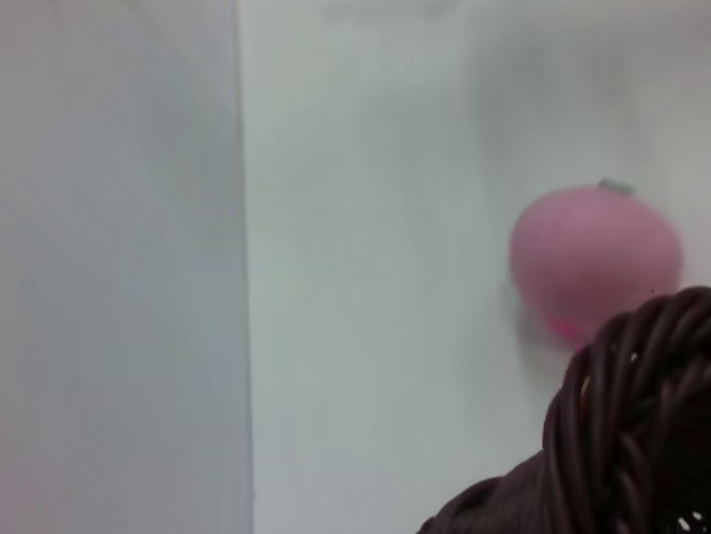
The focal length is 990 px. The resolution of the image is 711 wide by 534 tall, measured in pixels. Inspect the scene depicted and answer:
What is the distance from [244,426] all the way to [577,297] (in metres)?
0.175

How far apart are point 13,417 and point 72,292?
0.222ft

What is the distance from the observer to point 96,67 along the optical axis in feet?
1.485

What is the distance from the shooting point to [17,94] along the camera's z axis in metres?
0.385

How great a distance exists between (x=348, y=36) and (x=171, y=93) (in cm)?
13.1

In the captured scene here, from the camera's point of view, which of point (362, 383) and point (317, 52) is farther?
point (317, 52)

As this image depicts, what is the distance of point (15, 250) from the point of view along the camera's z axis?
1.150 ft

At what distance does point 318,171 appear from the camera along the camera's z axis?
0.551 meters

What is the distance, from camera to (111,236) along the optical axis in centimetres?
41.6

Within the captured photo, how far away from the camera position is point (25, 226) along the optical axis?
0.361 meters

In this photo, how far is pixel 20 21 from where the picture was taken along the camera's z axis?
1.328 feet

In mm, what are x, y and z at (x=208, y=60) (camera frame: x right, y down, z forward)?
(-87, -122, 582)

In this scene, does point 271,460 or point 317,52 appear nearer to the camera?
point 271,460

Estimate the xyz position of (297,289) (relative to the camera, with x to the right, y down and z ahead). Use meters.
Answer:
(-0.030, 0.012, 0.513)

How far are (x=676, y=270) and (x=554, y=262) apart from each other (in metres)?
0.046

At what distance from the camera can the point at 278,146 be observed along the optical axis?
57.5 centimetres

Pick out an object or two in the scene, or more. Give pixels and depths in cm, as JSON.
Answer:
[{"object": "peach", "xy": [594, 260], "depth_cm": 37.9}]
